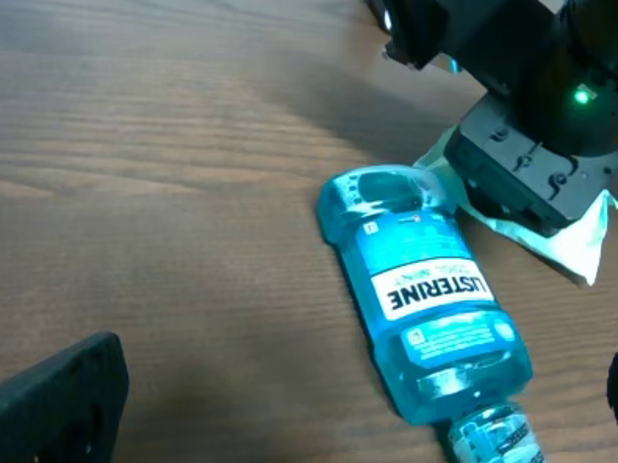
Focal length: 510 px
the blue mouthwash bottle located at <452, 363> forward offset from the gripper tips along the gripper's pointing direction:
8.5 centimetres
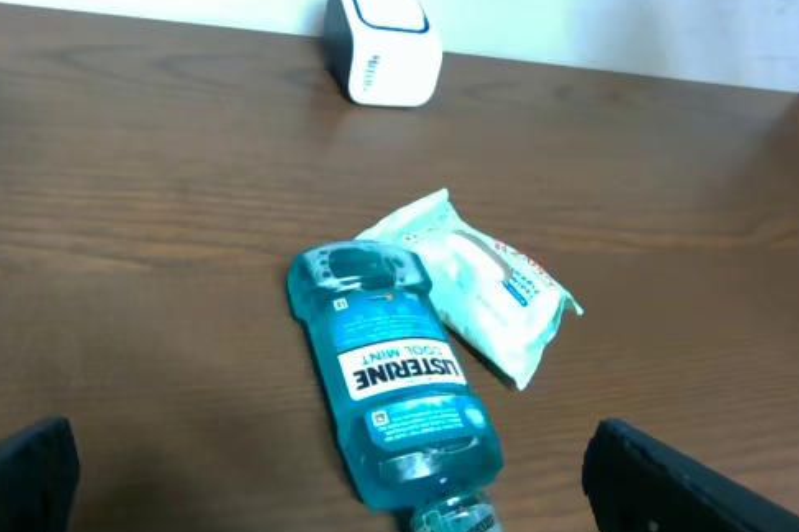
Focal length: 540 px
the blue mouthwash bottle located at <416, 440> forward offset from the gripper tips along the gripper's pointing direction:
8.7 centimetres
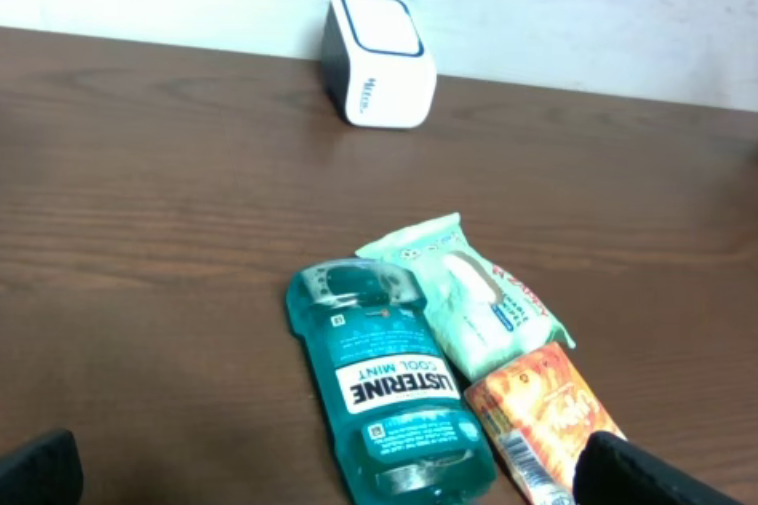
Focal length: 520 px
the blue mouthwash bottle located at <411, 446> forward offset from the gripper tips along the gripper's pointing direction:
8.9 centimetres
